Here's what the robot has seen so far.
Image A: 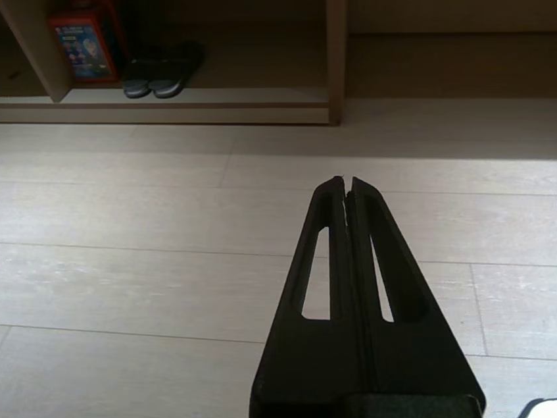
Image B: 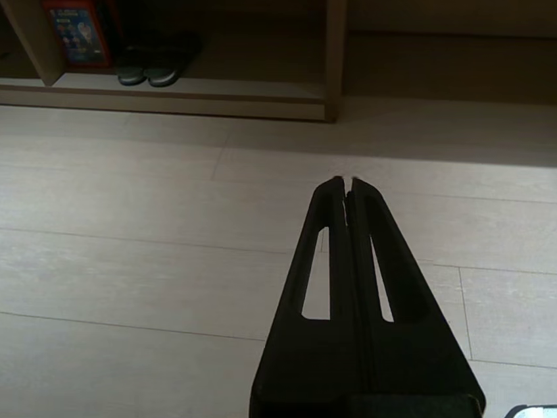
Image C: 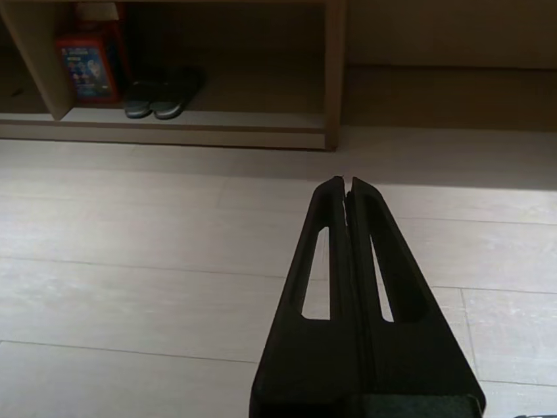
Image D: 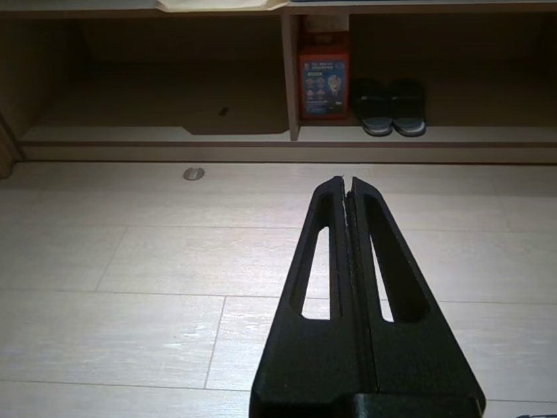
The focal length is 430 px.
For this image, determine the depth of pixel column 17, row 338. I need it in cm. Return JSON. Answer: {"answer_cm": 87}
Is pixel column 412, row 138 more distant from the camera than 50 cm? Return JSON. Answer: {"answer": true}
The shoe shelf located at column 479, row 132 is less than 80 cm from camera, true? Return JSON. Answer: {"answer": false}
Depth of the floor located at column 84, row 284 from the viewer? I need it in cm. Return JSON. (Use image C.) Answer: {"answer_cm": 94}
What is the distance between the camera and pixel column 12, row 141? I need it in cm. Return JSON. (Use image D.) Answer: {"answer_cm": 125}
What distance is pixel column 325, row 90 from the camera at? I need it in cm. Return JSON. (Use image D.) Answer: {"answer_cm": 115}
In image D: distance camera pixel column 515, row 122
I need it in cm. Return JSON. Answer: {"answer_cm": 114}
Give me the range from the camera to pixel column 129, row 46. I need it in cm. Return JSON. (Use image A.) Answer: {"answer_cm": 136}
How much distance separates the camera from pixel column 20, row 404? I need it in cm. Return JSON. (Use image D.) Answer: {"answer_cm": 77}
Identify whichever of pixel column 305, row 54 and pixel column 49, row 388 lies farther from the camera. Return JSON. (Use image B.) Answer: {"answer": "pixel column 305, row 54"}
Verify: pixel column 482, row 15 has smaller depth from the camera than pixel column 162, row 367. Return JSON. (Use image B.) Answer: {"answer": false}
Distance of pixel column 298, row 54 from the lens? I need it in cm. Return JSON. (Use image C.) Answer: {"answer_cm": 149}
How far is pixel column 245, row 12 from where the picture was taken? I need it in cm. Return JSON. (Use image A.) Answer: {"answer_cm": 148}
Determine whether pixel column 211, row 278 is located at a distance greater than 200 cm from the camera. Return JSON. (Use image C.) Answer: {"answer": false}
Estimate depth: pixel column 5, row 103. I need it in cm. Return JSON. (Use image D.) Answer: {"answer_cm": 120}
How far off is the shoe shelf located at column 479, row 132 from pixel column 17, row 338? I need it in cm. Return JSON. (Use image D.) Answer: {"answer_cm": 118}
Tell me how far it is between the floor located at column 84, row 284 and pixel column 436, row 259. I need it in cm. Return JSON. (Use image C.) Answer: {"answer_cm": 77}
